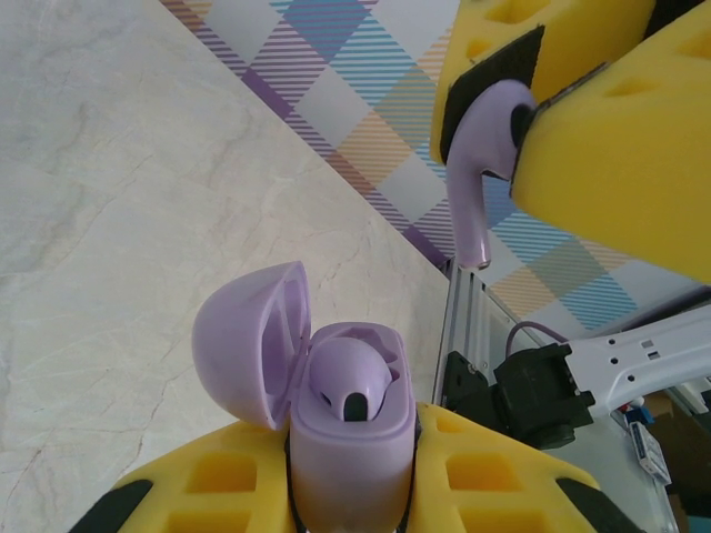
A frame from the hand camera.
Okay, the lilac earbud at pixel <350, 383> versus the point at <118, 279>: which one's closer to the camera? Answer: The lilac earbud at pixel <350, 383>.
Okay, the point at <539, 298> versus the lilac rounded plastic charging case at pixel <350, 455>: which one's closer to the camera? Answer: The lilac rounded plastic charging case at pixel <350, 455>.
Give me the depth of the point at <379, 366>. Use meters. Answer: 0.069 meters.
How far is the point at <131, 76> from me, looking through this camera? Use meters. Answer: 0.450 meters.
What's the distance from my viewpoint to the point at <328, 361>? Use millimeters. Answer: 69 millimeters.
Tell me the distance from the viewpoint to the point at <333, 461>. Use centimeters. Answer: 6.1 centimeters.
